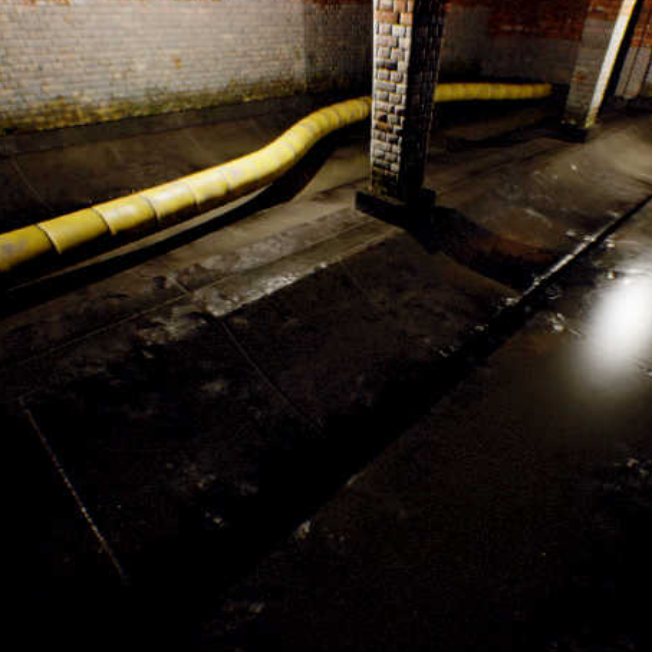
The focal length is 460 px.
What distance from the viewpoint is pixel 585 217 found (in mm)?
5760

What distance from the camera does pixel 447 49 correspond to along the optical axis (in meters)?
11.6

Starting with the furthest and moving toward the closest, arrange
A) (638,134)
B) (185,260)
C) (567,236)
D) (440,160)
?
(638,134) > (440,160) > (567,236) > (185,260)

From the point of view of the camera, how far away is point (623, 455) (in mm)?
2983

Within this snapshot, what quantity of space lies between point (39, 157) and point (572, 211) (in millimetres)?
7315

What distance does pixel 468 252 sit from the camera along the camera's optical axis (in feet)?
15.8

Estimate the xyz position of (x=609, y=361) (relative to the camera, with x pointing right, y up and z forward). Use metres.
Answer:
(2.41, -0.30, 3.73)

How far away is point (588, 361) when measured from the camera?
3.73 metres

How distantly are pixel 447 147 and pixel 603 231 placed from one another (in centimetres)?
426

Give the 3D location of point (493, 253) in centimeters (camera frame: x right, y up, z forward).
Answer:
(185, 80, 487)

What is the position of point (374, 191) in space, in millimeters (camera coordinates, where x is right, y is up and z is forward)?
(539, 1464, 4884)

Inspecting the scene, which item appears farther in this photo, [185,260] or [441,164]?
[441,164]

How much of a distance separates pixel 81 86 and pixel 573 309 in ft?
23.5

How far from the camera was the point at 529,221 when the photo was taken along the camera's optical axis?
5.49 m

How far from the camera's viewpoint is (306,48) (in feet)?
28.8

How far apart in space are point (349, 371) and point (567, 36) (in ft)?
42.5

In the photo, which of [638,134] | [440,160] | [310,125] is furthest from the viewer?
[638,134]

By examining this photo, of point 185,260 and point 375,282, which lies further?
point 185,260

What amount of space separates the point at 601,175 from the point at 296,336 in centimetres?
618

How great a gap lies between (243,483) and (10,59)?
21.4 ft

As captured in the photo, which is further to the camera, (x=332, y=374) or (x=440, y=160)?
(x=440, y=160)

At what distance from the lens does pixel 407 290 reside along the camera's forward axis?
4208mm

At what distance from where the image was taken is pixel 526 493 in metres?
2.79
